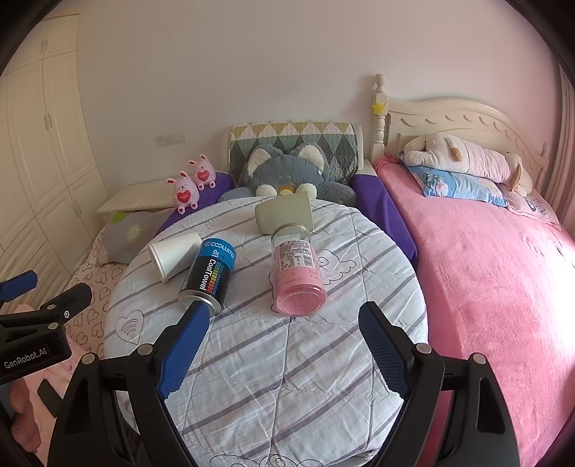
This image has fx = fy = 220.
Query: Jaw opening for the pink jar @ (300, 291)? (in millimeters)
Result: About 60 millimeters across.
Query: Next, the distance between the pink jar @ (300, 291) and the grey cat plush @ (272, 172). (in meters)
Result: 0.819 meters or so.
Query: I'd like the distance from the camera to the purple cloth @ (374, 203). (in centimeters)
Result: Close to 79.2 centimeters.
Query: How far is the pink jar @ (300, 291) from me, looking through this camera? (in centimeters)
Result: Approximately 26.4 centimeters.
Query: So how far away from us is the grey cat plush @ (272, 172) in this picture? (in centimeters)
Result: Roughly 97.9 centimeters from the viewpoint.
